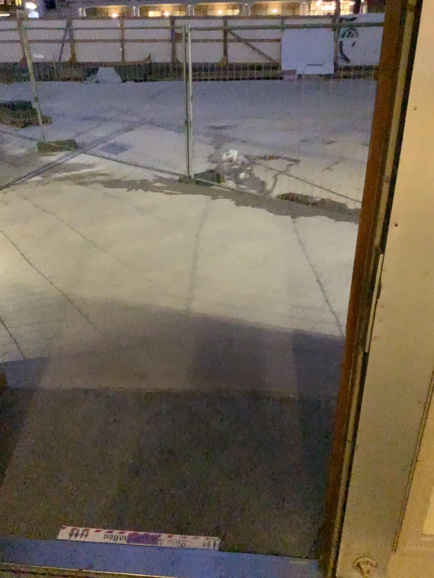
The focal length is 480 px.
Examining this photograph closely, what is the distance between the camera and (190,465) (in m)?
1.85

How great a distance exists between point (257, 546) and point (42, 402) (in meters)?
1.19

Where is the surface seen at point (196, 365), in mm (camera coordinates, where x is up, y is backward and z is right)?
(-431, -2482, -100)

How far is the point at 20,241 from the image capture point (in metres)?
4.45

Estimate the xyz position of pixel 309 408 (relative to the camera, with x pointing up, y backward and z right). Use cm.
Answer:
(-57, -215, 42)

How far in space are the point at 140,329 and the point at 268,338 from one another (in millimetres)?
762

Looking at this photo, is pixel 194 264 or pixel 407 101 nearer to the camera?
pixel 407 101

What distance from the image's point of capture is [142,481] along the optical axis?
179cm

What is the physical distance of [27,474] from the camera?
71.5 inches

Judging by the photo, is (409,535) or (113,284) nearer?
(409,535)

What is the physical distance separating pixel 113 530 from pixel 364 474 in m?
0.91

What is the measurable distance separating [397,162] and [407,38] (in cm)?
19

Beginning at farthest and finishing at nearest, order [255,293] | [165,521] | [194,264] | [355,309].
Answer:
[194,264]
[255,293]
[165,521]
[355,309]

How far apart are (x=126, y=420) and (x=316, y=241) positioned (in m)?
2.64

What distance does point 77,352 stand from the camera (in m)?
2.61

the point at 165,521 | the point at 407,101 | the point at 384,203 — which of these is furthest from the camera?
the point at 165,521

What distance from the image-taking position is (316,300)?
10.4 feet

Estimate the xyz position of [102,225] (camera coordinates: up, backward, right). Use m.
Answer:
(0.58, -4.84, -1.15)

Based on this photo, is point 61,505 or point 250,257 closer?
point 61,505

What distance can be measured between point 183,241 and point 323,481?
289cm

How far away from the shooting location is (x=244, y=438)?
1.98m

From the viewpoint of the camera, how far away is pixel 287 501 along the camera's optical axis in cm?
169

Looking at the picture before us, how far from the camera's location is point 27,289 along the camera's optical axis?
3451mm
